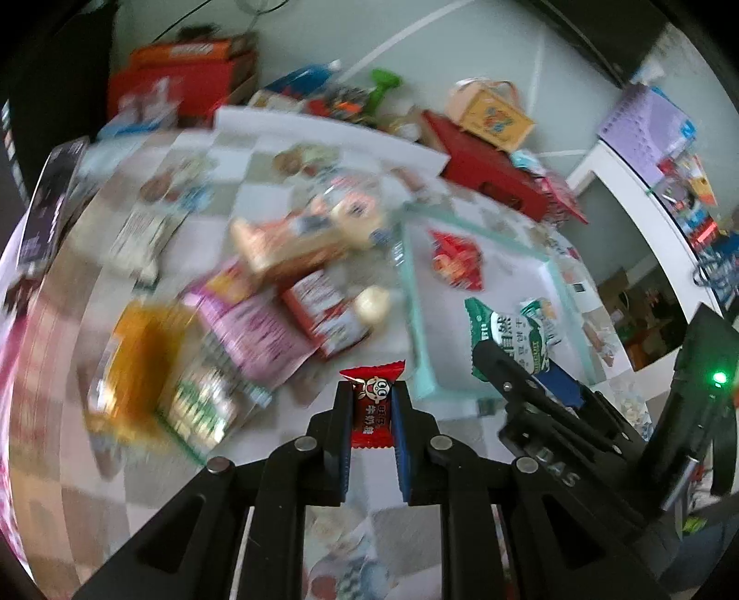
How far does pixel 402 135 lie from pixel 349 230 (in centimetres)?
35.0

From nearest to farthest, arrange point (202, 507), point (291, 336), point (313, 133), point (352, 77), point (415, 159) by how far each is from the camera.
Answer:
point (202, 507), point (291, 336), point (313, 133), point (415, 159), point (352, 77)

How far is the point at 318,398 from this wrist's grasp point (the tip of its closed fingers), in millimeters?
91

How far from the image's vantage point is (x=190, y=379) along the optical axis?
15.1cm

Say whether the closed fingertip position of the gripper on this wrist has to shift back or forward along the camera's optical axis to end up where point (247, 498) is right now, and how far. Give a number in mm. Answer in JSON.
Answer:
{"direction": "back", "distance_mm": 69}

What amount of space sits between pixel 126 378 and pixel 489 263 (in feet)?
1.364

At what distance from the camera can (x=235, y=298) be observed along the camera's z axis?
7.21 inches

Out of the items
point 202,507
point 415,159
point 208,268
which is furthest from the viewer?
point 415,159

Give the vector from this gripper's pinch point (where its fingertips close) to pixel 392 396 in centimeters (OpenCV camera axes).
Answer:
(1.0, -0.4, -2.3)

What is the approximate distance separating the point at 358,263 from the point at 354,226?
39 millimetres

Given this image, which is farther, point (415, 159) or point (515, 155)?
point (515, 155)

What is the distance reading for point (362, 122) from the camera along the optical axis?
509mm

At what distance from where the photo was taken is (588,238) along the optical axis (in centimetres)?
101.8

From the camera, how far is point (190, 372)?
5.99 inches

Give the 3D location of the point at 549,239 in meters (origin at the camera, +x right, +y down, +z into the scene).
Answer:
(0.396, -0.170, 0.510)

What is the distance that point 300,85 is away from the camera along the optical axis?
0.459 m

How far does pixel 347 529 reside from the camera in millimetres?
163

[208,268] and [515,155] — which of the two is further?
[515,155]

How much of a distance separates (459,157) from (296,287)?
18.52 inches

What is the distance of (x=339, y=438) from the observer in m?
0.079

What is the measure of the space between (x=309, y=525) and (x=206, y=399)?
0.366ft

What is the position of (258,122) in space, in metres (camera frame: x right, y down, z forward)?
(-0.170, -0.303, 0.339)

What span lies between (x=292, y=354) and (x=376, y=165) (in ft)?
1.067

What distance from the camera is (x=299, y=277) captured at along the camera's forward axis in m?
0.226

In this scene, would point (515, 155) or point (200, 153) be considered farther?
point (515, 155)

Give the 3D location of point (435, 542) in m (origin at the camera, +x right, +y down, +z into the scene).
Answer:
(0.056, 0.184, 0.175)

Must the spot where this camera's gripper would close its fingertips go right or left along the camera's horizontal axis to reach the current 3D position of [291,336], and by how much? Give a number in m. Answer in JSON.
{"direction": "left", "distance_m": 0.054}
